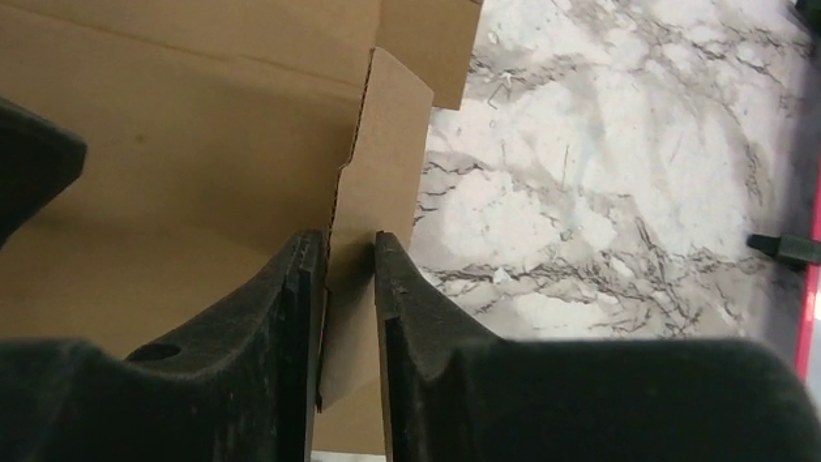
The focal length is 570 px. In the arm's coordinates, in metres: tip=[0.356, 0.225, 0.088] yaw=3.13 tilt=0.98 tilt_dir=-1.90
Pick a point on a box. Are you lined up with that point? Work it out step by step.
Box: at (243, 68)
Going straight down, the gripper lands at: (348, 245)
Error right in the picture ≈ -0.013 m
Error up in the picture ≈ 0.060 m
Picture right, in the arm's axes = (cos(yaw), sin(yaw)) = (cos(3.13), sin(3.13)) = (-1.000, 0.012)
Picture up, in the arm's axes = (-sin(yaw), cos(yaw)) = (-0.012, -1.000)
Move = error right × picture right + error up × picture up = -0.013 × (-1.000, 0.012) + 0.060 × (-0.012, -1.000) = (0.012, -0.060) m
Goal = tip + move = (0.356, 0.225) + (0.012, -0.060) = (0.368, 0.165) m
Length of the move = √(0.012² + (-0.060)²) = 0.061 m
Lined up (within 0.02 m)? 0.061 ≥ 0.02, so no
